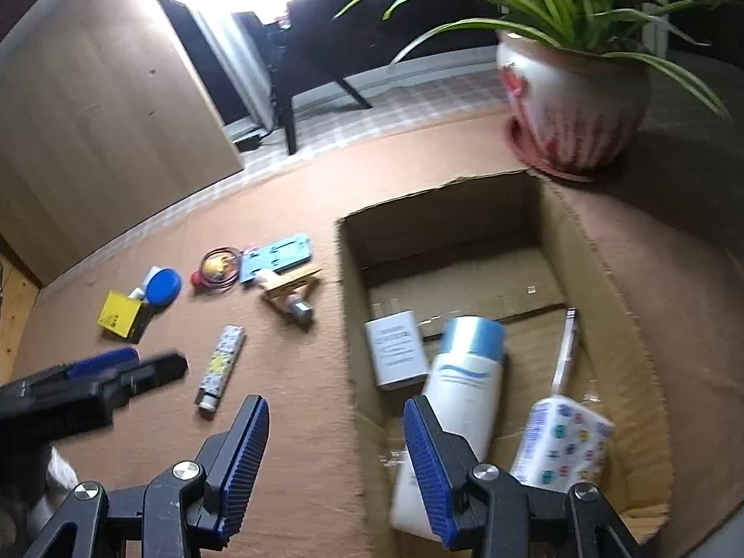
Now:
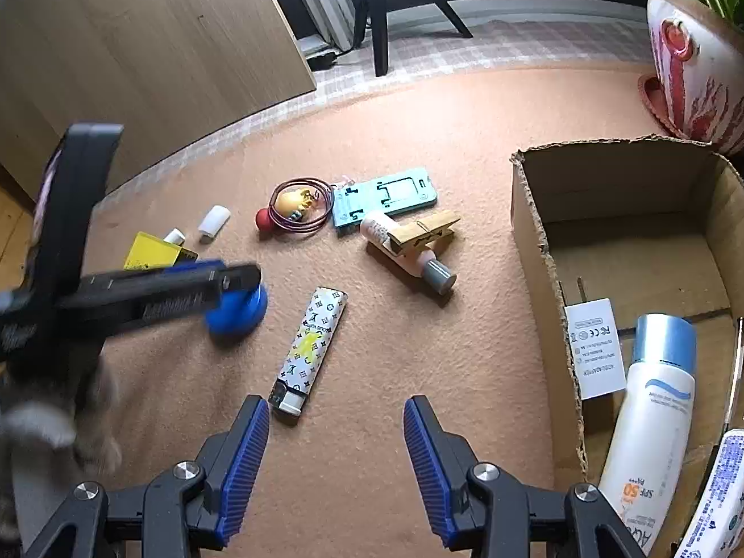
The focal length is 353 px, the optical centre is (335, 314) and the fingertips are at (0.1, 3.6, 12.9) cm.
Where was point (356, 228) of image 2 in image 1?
[255, 282]
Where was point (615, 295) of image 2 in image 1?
[434, 308]
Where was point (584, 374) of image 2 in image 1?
[386, 365]
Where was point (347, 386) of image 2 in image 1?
[243, 389]
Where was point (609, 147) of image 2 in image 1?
[418, 198]
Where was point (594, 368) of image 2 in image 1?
[395, 361]
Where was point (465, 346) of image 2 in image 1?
[319, 357]
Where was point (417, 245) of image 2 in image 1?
[284, 291]
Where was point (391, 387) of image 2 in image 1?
[270, 388]
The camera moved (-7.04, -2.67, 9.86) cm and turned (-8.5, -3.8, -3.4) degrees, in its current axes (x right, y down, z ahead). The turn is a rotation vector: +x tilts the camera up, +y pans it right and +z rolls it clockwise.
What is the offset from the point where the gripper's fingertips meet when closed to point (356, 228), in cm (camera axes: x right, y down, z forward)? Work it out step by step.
Match in image 1: (255, 282)
Lens distortion: small
Corrected for the turn = (255, 282) rotated by (8.5, 3.8, 3.4) degrees = (281, 225)
Shift in x = 281 − 356 = -75 px
Pixels from centre = 281 − 335 = -54 px
Depth = (focal length × move right − pixels from centre × move ahead) ÷ shift = (353 × (-7.04) − (-54) × 9.86) ÷ (-75) = (-2485.12 − (-532.44)) ÷ (-75) = -1952.68 ÷ (-75) = 26.0 cm
Right of the camera = (x − centre x) × depth ÷ focal length = (356 − 335) × 26.0 ÷ 353 = 1.5 cm
Down from the camera = (y − centre y) × depth ÷ focal length = (228 − 314) × 26.0 ÷ 353 = -6.3 cm
From the fingertips = (right, down, depth) − fingertips = (1.5, -6.3, 26.0) − (0.1, 3.6, 12.9) = (1.4, -9.9, 13.1) cm
Would the fingertips close on that exact spot? no
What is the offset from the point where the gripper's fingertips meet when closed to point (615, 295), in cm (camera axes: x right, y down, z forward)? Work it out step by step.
Match in image 1: (434, 308)
Lens distortion: too large to triangulate
Depth ≈ 16.3 cm
Right of the camera ≈ 16.9 cm
Down from the camera ≈ -1.2 cm
From the fingertips = (right, down, depth) − fingertips = (16.9, -1.2, 16.3) − (0.1, 3.6, 12.9) = (16.8, -4.8, 3.4) cm
Would the fingertips close on that exact spot? no
